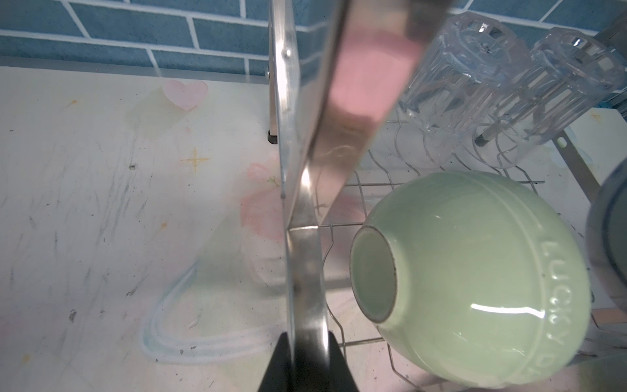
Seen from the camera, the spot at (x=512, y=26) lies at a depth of 0.31 metres.
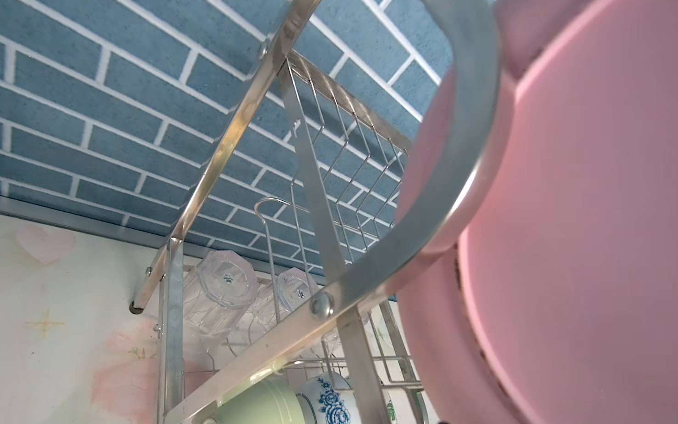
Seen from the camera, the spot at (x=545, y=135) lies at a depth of 0.08 metres.
